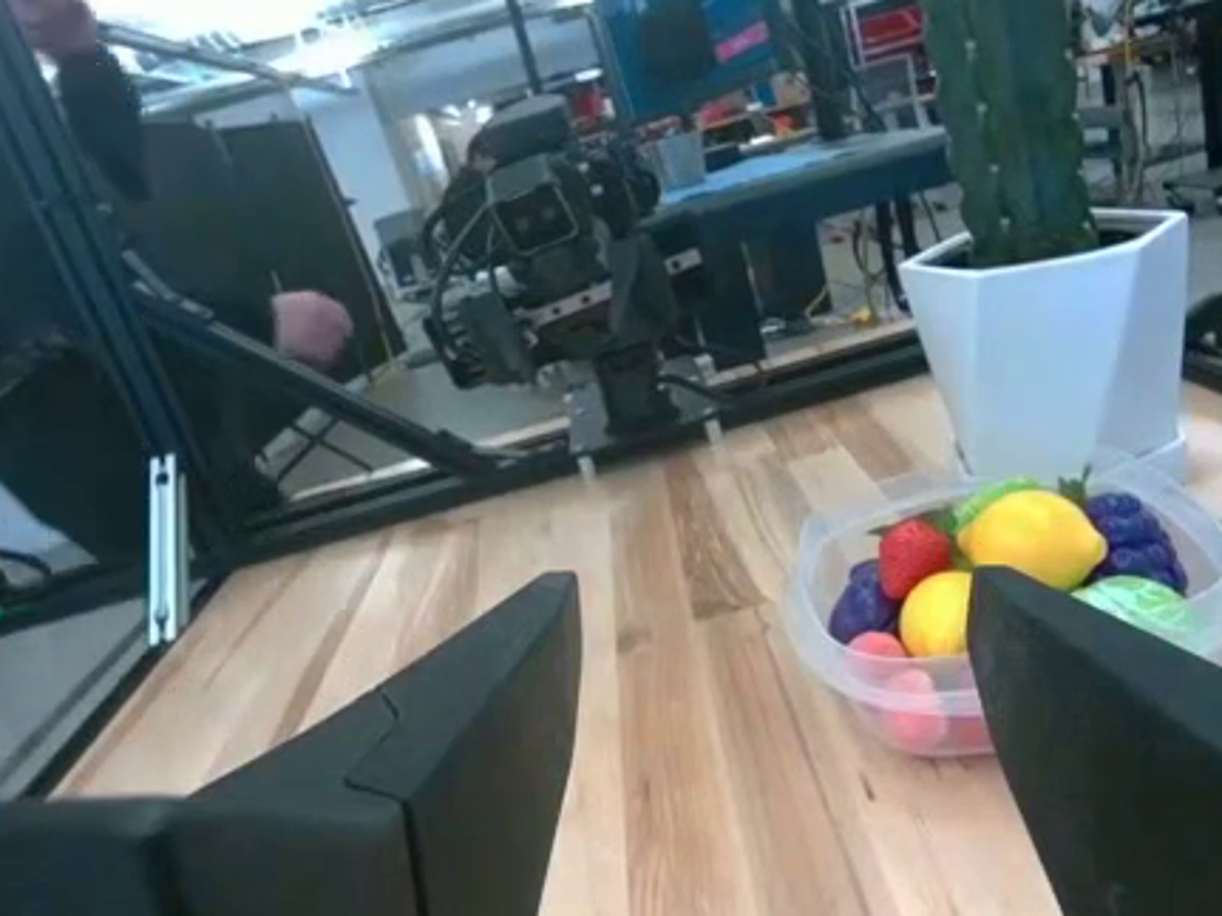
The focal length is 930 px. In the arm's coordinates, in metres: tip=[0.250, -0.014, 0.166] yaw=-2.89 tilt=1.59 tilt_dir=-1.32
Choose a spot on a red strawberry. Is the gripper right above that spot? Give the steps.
Red strawberry: pixel (917, 548)
Spot straight below the gripper: below the image
Error right in the image: about 0.059 m
Error up in the image: about 0.258 m
Image right, in the arm's axes = (cos(yaw), sin(yaw)) = (cos(-2.89), sin(-2.89)) = (-0.969, -0.249)
Image up, in the arm's axes = (-sin(yaw), cos(yaw)) = (0.249, -0.969)
Move = error right * image right + error up * image up = 0.059 * (-0.969, -0.249) + 0.258 * (0.249, -0.969) = (0.007, -0.265) m
Target = tip + move = (0.250, -0.014) + (0.007, -0.265) = (0.257, -0.279) m
Length of the move = sqrt(0.007^2 + (-0.265)^2) = 0.265 m
Lined up (within 0.02 m)? 0.265 >= 0.02, so no
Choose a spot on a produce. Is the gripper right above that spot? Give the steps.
Produce: pixel (1144, 554)
Spot straight below the gripper: below the image
Error right in the image: about 0.142 m
Error up in the image: about 0.233 m
Image right, in the arm's axes = (cos(yaw), sin(yaw)) = (cos(-2.89), sin(-2.89)) = (-0.969, -0.249)
Image up, in the arm's axes = (-sin(yaw), cos(yaw)) = (0.249, -0.969)
Move = error right * image right + error up * image up = 0.142 * (-0.969, -0.249) + 0.233 * (0.249, -0.969) = (-0.080, -0.261) m
Target = tip + move = (0.250, -0.014) + (-0.080, -0.261) = (0.170, -0.275) m
Length of the move = sqrt((-0.080)^2 + (-0.261)^2) = 0.273 m
Lined up (within 0.02 m)? 0.273 >= 0.02, so no
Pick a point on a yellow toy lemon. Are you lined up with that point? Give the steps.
Yellow toy lemon: pixel (1036, 537)
Spot straight below the gripper: below the image
Error right in the image: about 0.100 m
Error up in the image: about 0.227 m
Image right, in the arm's axes = (cos(yaw), sin(yaw)) = (cos(-2.89), sin(-2.89)) = (-0.969, -0.249)
Image up, in the arm's axes = (-sin(yaw), cos(yaw)) = (0.249, -0.969)
Move = error right * image right + error up * image up = 0.100 * (-0.969, -0.249) + 0.227 * (0.249, -0.969) = (-0.040, -0.245) m
Target = tip + move = (0.250, -0.014) + (-0.040, -0.245) = (0.210, -0.259) m
Length of the move = sqrt((-0.040)^2 + (-0.245)^2) = 0.248 m
Lined up (within 0.02 m)? 0.248 >= 0.02, so no
